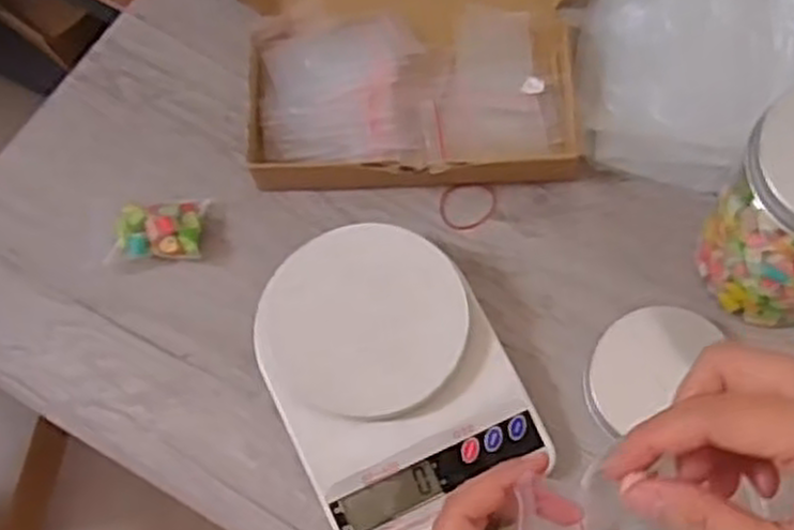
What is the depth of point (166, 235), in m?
0.502
